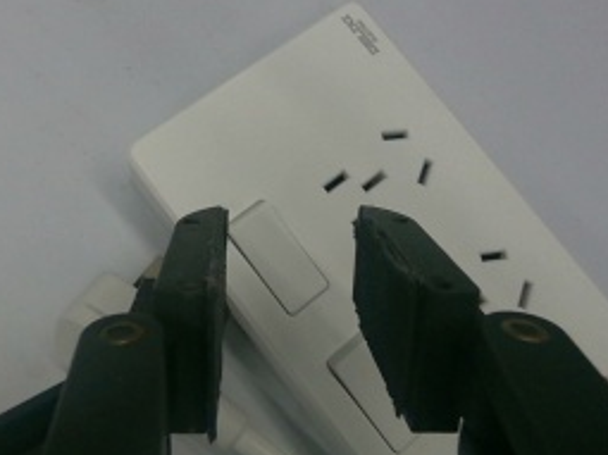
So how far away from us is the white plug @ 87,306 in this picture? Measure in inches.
4.3 inches
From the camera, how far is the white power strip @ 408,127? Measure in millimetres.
154 millimetres
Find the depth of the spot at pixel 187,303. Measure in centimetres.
7.1 centimetres
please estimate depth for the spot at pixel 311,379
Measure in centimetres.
13.5 centimetres
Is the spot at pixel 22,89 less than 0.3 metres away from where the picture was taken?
Yes
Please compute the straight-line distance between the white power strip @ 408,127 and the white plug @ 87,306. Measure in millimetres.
100 millimetres
